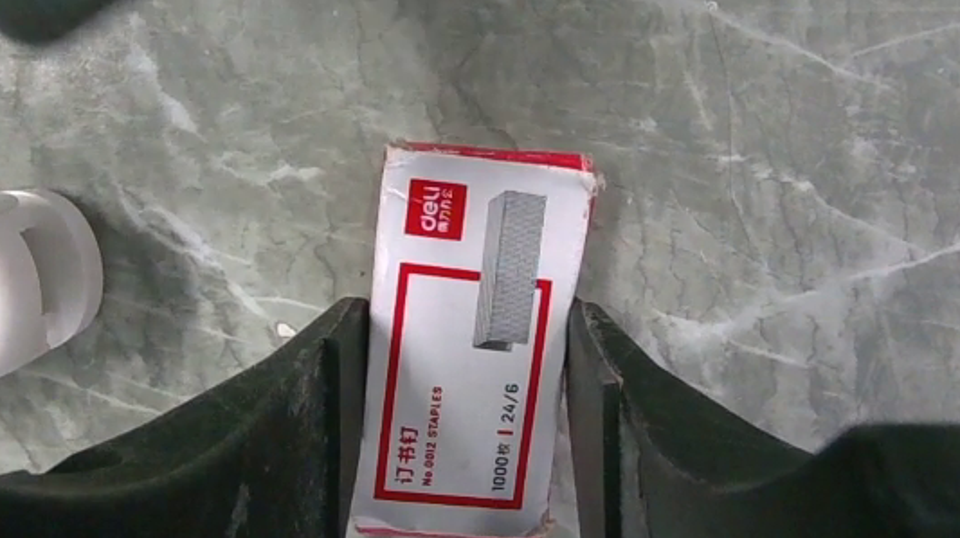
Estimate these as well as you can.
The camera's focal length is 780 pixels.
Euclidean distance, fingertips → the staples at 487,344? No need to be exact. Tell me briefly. Something like 1 cm.
